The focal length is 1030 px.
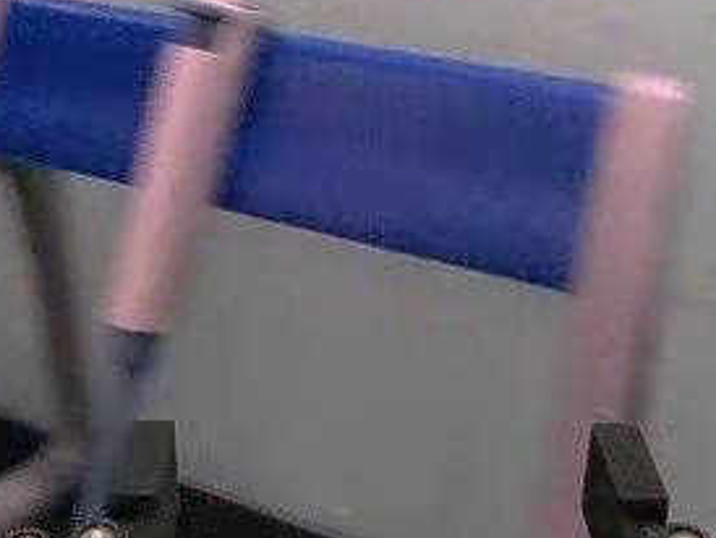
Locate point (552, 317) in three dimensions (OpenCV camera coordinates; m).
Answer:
(0.088, 0.021, 0.478)

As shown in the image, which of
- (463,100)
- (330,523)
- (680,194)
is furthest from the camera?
(330,523)

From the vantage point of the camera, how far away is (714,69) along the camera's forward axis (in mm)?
415

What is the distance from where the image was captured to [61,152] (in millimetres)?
408

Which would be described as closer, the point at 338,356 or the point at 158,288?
the point at 158,288

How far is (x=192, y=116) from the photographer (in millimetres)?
352

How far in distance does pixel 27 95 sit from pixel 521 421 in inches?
10.57

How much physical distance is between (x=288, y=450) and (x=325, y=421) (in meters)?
0.029

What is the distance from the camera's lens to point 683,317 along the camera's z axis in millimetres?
449

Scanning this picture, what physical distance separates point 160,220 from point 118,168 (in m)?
0.051

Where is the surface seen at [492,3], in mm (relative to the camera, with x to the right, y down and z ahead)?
(59, -118, 446)

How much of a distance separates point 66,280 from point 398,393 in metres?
0.174

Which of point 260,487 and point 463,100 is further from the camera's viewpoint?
point 260,487

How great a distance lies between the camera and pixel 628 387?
1.069 ft

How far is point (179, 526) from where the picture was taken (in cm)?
54.7

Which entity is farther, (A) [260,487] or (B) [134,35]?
(A) [260,487]

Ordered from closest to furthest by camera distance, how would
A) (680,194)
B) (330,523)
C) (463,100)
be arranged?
(463,100)
(680,194)
(330,523)

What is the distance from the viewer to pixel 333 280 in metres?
0.517

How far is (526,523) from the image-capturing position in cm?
51.3

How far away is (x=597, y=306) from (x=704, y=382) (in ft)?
0.507

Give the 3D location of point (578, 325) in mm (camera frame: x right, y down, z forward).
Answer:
(68, 17, 325)

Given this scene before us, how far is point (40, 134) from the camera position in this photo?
0.412 meters

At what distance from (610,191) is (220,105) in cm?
13.7
